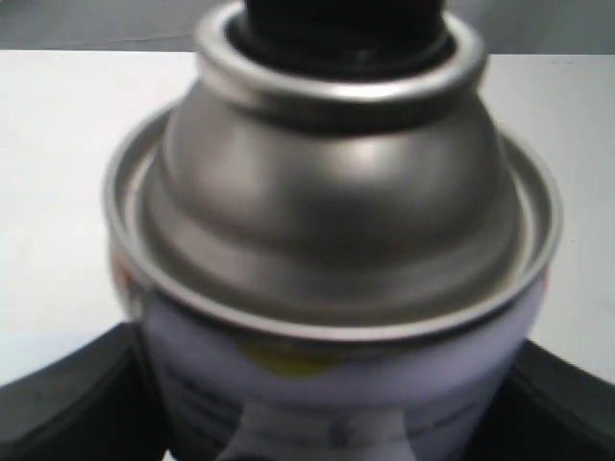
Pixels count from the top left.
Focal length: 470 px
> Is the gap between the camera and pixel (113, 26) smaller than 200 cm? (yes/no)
Yes.
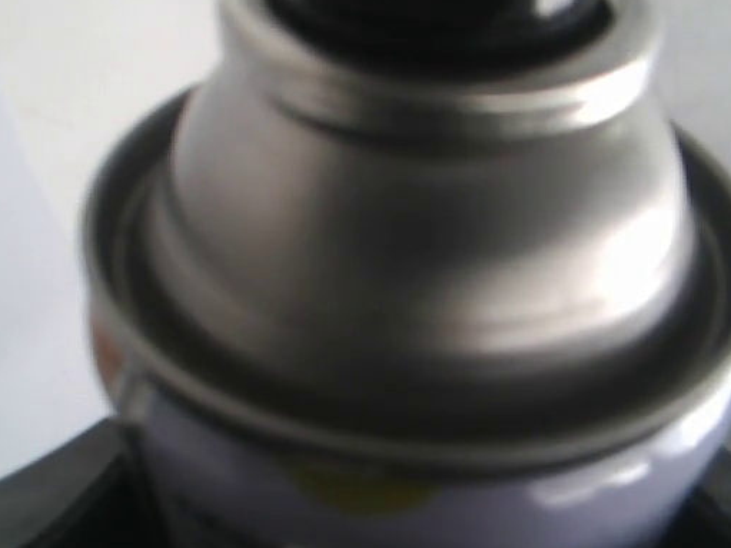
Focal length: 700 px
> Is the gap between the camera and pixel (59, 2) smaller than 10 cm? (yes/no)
No.
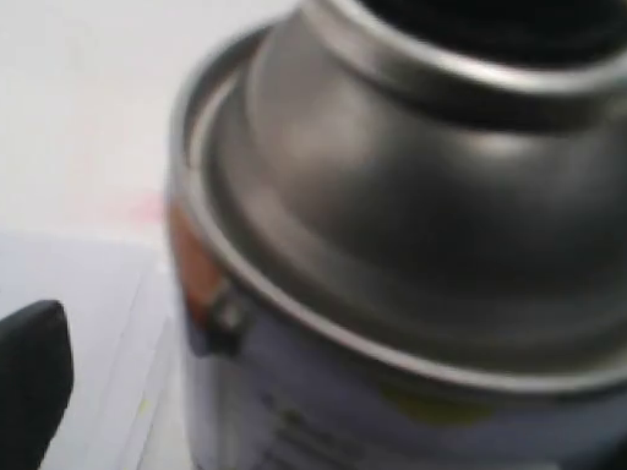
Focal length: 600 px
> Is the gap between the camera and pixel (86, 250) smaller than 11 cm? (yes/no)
No.
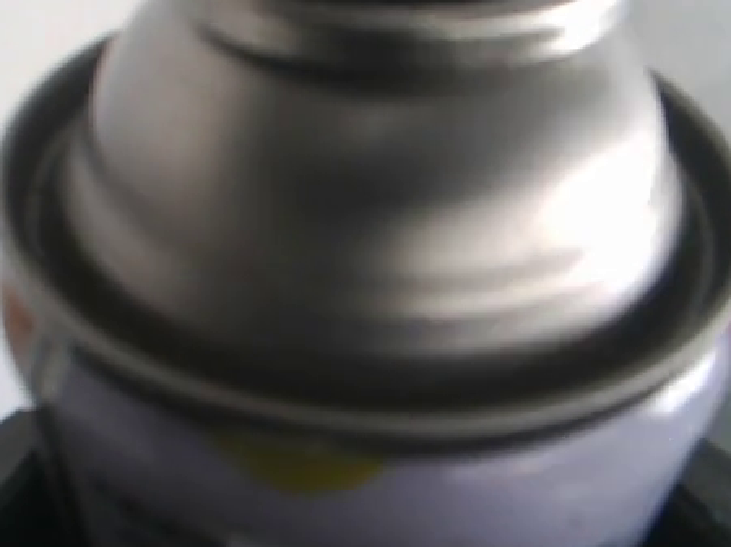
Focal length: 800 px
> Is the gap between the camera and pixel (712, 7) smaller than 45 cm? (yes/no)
No.
